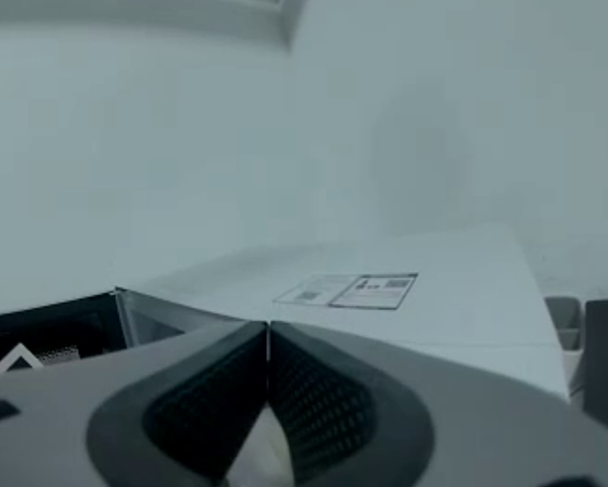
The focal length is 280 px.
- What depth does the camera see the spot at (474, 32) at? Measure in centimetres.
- 37.3 centimetres
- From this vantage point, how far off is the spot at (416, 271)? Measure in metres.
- 0.216 metres
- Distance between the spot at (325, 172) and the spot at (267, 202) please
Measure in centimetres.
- 17.9 centimetres
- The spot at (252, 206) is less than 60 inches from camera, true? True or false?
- True
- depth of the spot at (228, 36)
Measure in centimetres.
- 63.1 centimetres
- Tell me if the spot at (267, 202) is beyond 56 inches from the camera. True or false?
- False
